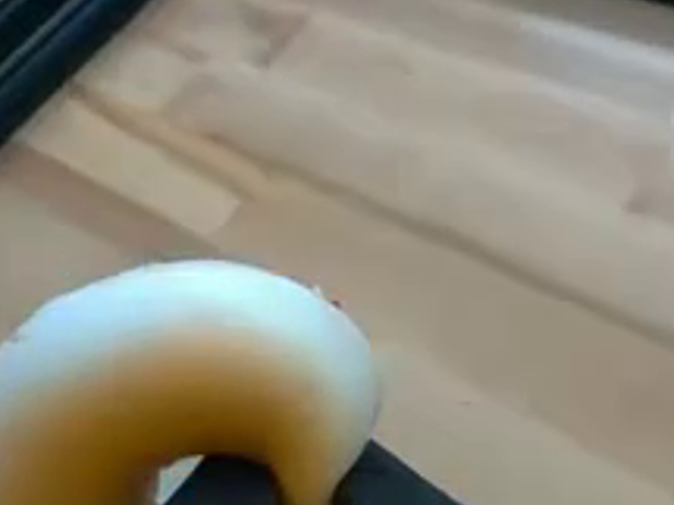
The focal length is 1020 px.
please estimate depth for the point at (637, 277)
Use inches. Its depth is about 14.2 inches.
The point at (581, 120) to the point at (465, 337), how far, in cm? ~10.5 centimetres
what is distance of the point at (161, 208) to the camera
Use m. About 0.447 metres from the camera.
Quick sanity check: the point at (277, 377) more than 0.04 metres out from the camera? Yes
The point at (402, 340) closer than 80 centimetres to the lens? Yes
